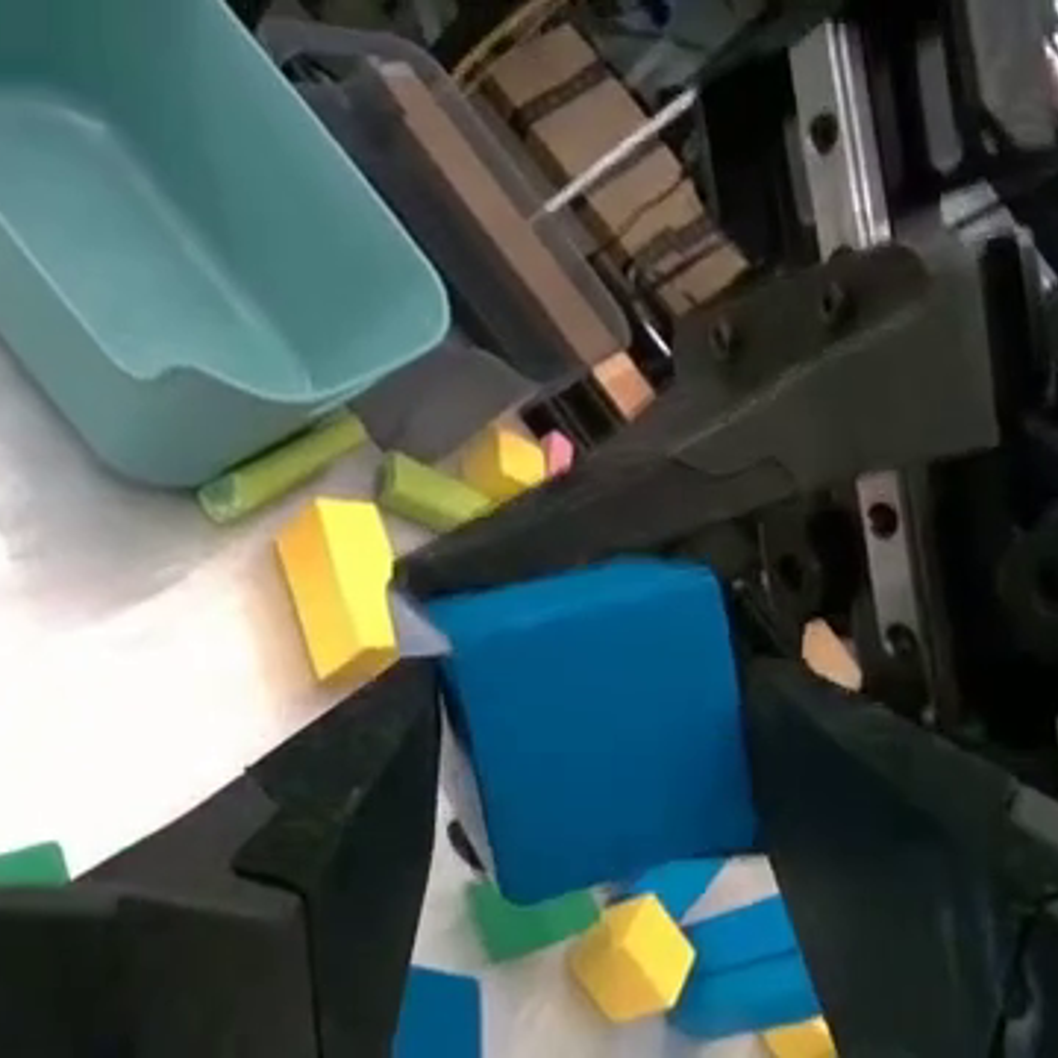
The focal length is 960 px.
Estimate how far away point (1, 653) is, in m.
0.275
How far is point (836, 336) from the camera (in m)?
0.135
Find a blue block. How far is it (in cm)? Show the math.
Location: (595, 706)
Opposite edges: (465, 756), (742, 690)
Size in pixels = √((742 − 465)² + (756 − 690)²) = 285 px
Physical size ≈ 3.0 cm
Distance = focal length × physical size ÷ size in pixels = 960 × 3.0 ÷ 285 = 10.1 cm
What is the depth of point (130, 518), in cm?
32.9
